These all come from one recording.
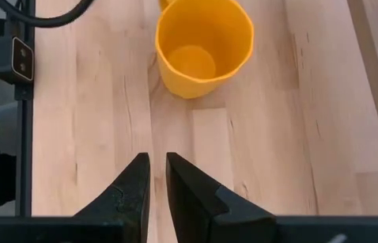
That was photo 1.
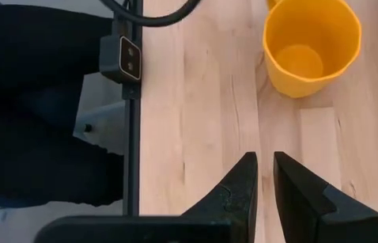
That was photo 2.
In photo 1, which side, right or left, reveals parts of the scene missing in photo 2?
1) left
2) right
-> 2) right
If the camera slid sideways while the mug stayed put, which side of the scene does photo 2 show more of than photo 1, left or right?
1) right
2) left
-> 2) left
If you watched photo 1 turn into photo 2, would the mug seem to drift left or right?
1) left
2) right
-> 2) right
